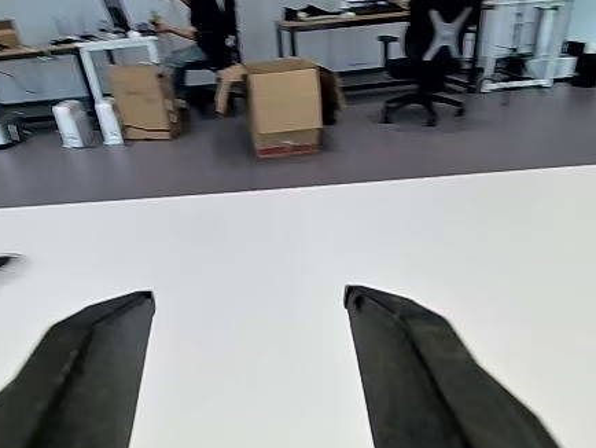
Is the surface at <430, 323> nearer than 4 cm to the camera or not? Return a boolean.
False
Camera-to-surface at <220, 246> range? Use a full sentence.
The camera sees the surface at <220, 246> at a depth of 38.0 cm.
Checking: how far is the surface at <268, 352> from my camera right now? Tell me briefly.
The surface at <268, 352> sits 25.9 cm from the camera.
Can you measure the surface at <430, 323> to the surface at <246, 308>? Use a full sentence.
The 3D distance between the surface at <430, 323> and the surface at <246, 308> comes to 23.7 cm.
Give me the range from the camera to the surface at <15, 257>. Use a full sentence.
From where the picture was taken, the surface at <15, 257> is about 38.6 cm away.
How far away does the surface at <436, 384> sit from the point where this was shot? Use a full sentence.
The camera's distance to the surface at <436, 384> comes out to 6.5 cm.
